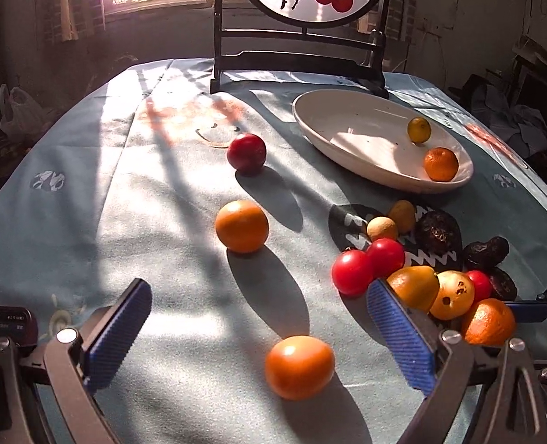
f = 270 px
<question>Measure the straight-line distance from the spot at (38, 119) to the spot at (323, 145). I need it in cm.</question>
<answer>113.2 centimeters</answer>
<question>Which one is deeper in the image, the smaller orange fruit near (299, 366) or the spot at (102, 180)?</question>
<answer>the spot at (102, 180)</answer>
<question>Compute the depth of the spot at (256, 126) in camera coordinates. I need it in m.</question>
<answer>0.339 meters</answer>
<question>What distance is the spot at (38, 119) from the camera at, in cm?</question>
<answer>71.5 centimeters</answer>
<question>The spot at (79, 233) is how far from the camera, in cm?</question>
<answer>18.7 centimeters</answer>
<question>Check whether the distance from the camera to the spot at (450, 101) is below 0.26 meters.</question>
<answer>no</answer>
